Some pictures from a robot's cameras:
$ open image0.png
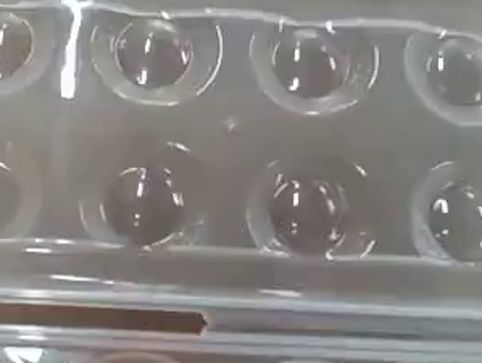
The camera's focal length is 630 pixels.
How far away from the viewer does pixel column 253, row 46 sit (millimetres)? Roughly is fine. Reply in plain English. Looking through the camera, pixel column 253, row 46 is about 194 millimetres away.
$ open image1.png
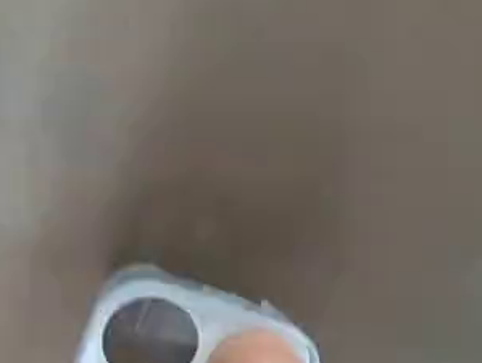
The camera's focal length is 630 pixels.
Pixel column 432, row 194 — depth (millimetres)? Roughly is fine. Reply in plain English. Seen from the camera, pixel column 432, row 194 lies at a depth of 302 millimetres.
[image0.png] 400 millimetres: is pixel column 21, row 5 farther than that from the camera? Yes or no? No.
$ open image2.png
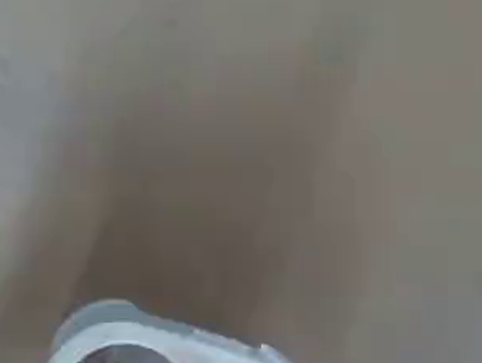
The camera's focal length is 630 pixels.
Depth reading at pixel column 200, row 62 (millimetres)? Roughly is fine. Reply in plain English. The depth of pixel column 200, row 62 is 215 millimetres.
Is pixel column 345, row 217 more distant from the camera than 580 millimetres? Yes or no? No.
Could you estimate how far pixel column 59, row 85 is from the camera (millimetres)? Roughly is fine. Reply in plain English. The depth at pixel column 59, row 85 is 203 millimetres.
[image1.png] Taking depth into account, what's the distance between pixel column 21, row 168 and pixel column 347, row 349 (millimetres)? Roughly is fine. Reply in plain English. Pixel column 21, row 168 and pixel column 347, row 349 are 175 millimetres apart.
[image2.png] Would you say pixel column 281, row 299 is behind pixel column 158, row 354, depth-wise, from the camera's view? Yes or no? Yes.
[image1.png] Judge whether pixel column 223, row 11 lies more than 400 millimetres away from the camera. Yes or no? No.
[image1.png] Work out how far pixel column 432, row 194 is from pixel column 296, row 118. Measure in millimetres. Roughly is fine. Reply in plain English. The distance separating pixel column 432, row 194 and pixel column 296, row 118 is roughly 75 millimetres.
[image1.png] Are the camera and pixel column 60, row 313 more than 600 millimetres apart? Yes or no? No.
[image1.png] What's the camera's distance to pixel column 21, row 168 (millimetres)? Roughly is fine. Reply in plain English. Along the camera's viewing axis, pixel column 21, row 168 is 262 millimetres out.
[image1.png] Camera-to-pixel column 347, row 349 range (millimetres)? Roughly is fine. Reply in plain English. The depth at pixel column 347, row 349 is 303 millimetres.
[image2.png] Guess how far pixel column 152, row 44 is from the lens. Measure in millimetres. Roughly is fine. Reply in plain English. Pixel column 152, row 44 has a depth from the camera of 211 millimetres.
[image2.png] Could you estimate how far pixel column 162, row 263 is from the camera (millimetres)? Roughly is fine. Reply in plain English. The distance from the camera to pixel column 162, row 263 is 217 millimetres.
